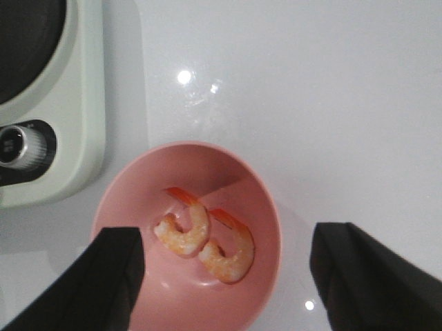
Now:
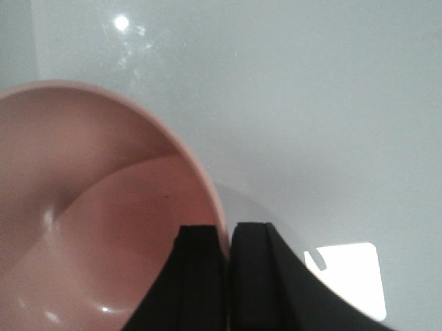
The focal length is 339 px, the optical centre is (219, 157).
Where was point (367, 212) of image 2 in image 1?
[392, 204]
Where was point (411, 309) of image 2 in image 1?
hidden
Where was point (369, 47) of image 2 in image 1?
[390, 77]
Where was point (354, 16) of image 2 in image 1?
[378, 55]
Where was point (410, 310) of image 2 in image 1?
hidden
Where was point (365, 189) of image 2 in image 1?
[390, 186]
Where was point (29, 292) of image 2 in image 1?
hidden
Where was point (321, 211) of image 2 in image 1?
[354, 203]
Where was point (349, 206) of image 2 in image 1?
[377, 199]
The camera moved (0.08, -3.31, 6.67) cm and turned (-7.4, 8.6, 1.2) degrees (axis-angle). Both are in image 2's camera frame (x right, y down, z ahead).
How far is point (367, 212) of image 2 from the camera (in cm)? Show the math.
In image 1: (392, 204)
Lens distortion: small
Without the rotation = (392, 204) rotated by (7.4, -8.6, -1.2) degrees = (331, 155)
Disparity in y = 155 − 212 = -57 px
Pixels from centre = 155 − 157 = -2 px
Depth = (focal length × move down − pixels from centre × move ahead) ÷ disparity = (339 × (-3.31) − (-2) × 6.67) ÷ (-57) = (-1122.09 − (-13.34)) ÷ (-57) = -1108.75 ÷ (-57) = 19.5 cm
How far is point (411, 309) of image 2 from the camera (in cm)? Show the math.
In image 1: hidden, so can't triangulate
Depth by eye ≈ 19.0 cm
